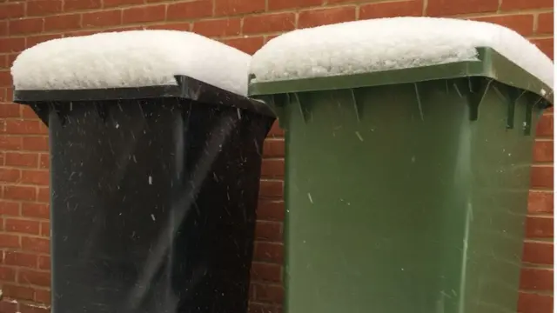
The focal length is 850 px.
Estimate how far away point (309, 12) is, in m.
3.13
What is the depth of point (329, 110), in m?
2.23
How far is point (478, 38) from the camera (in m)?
2.00
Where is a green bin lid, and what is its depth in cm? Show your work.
Position in the image: (412, 75)
Endpoints: (253, 67), (551, 64)
Apparent size = √((551 - 253)² + (67 - 64)²) = 298 px
True size ≈ 73.8 cm
Distance from the camera = focal length × true size / apparent size = 850 × 73.8 / 298 = 210.5 cm
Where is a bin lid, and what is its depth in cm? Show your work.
Position in the image: (397, 56)
Endpoints: (253, 59), (543, 54)
Apparent size = √((543 - 253)² + (59 - 54)²) = 290 px
True size ≈ 72.2 cm
Distance from the camera = focal length × true size / apparent size = 850 × 72.2 / 290 = 211.6 cm
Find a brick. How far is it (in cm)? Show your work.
Position in the image: (513, 23)
Endpoints: (473, 18), (533, 25)
Apparent size = √((533 - 473)² + (25 - 18)²) = 60 px
True size ≈ 19.5 cm
Distance from the camera = focal length × true size / apparent size = 850 × 19.5 / 60 = 276.2 cm
